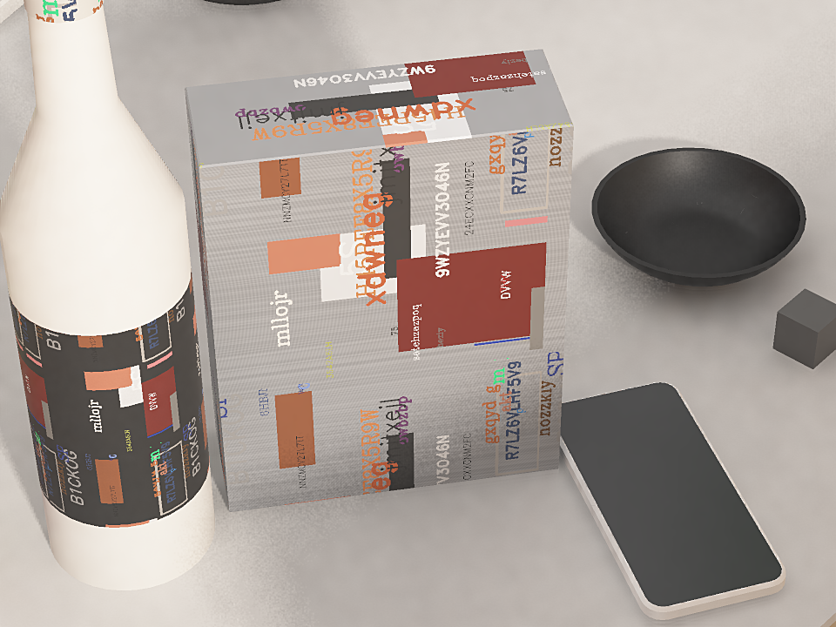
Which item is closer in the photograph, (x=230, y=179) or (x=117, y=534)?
(x=230, y=179)

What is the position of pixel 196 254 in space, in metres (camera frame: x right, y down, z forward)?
(-0.117, -0.031, 1.184)

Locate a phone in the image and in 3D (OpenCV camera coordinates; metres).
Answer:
(665,502), at (0.114, 0.087, 1.028)

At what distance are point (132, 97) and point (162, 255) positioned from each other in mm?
417

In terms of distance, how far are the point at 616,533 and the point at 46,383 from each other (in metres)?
0.267

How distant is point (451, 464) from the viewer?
1042 mm

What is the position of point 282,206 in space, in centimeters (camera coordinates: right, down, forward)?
(-5.6, -4.4, 92.9)

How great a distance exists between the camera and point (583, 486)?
1038 millimetres

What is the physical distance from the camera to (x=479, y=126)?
3.046 ft

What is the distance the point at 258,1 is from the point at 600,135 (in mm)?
242

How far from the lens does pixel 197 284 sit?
1.165 meters

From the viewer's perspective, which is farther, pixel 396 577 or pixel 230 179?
pixel 396 577

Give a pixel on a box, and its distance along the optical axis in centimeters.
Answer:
(383, 274), 96.2 centimeters

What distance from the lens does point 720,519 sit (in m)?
1.020

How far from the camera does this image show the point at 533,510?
3.401 feet

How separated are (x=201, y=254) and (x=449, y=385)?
126 millimetres

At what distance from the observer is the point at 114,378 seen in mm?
920

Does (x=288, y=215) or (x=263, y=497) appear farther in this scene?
(x=263, y=497)

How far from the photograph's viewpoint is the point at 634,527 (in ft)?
3.334
